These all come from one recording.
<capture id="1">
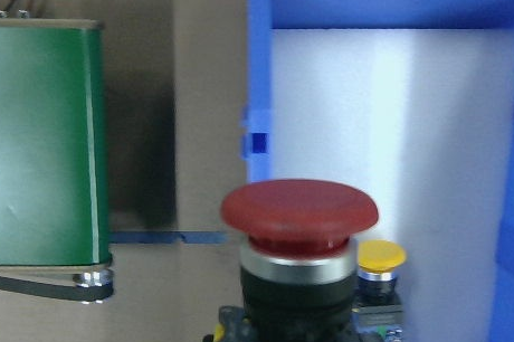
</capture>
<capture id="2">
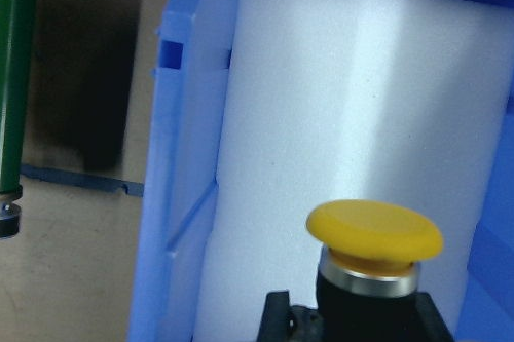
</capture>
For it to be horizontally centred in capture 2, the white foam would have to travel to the left.
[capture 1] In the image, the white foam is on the right.
